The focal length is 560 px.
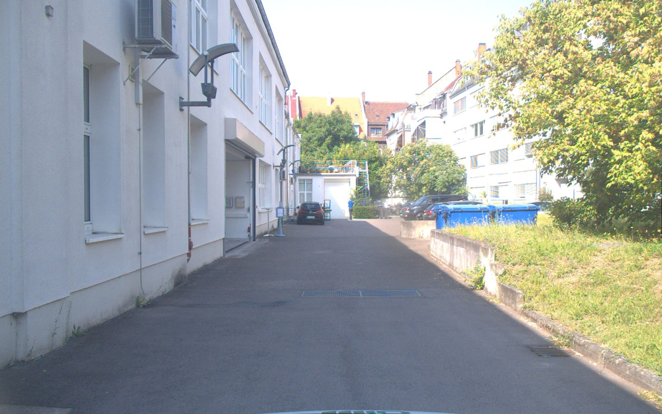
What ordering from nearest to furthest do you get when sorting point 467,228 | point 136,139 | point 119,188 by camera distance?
point 119,188
point 136,139
point 467,228

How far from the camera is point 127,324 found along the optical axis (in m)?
7.03

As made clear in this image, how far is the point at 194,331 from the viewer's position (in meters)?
6.74

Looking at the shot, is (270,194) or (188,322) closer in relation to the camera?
(188,322)

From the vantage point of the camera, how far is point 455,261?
1246 centimetres

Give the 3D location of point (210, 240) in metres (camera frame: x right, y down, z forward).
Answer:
(-3.14, 0.88, 13.89)

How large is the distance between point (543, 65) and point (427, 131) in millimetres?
55177

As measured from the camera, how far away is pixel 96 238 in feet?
22.3

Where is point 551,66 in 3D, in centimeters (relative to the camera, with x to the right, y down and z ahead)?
(436, -265, 1126)

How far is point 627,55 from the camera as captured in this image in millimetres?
7309

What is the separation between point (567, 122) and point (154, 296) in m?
8.08

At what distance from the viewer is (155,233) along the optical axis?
360 inches

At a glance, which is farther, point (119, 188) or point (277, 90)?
point (277, 90)

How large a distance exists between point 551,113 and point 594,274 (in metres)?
3.90

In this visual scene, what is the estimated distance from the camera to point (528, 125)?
10.9m

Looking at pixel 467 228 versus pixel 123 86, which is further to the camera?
pixel 467 228

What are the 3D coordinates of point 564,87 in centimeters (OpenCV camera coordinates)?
(499, -240, 1214)

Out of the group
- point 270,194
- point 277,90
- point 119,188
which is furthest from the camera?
point 277,90

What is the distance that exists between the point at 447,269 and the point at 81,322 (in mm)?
8201

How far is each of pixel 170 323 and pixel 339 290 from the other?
3718mm

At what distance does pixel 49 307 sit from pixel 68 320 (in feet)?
1.77

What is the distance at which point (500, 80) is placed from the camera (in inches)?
474

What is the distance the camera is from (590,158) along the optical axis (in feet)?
33.4
